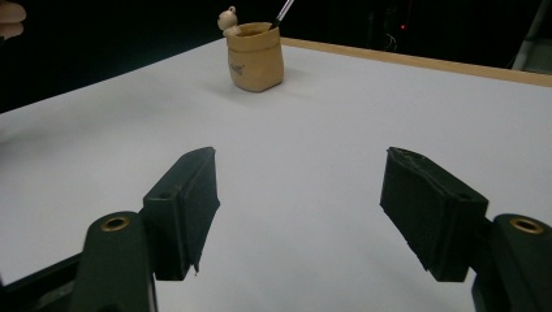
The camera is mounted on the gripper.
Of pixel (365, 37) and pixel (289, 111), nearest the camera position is pixel (289, 111).
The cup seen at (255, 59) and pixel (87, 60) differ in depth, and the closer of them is the cup seen at (255, 59).
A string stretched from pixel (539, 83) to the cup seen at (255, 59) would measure 36.7 centimeters.
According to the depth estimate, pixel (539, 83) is 36.1 centimeters from the camera.
